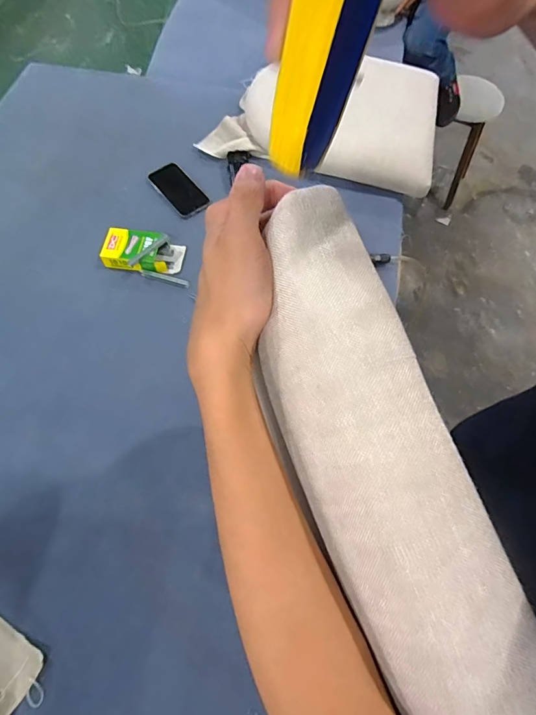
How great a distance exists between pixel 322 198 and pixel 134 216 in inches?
28.64

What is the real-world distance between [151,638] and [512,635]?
55.9 centimetres

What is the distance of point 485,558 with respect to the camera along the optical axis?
193 millimetres

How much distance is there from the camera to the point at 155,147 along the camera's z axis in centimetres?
94.0

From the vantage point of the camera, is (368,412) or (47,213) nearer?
(368,412)

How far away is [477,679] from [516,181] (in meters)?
2.46

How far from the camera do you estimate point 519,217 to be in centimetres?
185.9

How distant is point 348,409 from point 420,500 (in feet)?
0.18

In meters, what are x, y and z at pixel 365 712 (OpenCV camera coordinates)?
(0.049, 0.176, 0.199)

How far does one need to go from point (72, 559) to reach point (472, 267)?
6.002 feet

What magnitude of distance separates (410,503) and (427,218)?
6.483ft

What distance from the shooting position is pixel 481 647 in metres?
0.18

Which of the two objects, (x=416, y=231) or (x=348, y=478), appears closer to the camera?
(x=348, y=478)

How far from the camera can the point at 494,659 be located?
0.18 m

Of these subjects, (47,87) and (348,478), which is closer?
(348,478)

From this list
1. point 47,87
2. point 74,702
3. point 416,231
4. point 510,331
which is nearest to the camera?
point 74,702

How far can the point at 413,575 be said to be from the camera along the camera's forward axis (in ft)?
0.64

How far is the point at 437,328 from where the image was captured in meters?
1.63

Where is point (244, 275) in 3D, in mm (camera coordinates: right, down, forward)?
(-13, -47, 230)

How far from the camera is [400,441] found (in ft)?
0.67

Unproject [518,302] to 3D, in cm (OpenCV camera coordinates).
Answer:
(106.6, -23.6, 170.7)

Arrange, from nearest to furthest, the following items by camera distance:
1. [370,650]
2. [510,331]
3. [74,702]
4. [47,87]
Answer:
[370,650] → [74,702] → [47,87] → [510,331]

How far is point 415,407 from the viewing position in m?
0.21
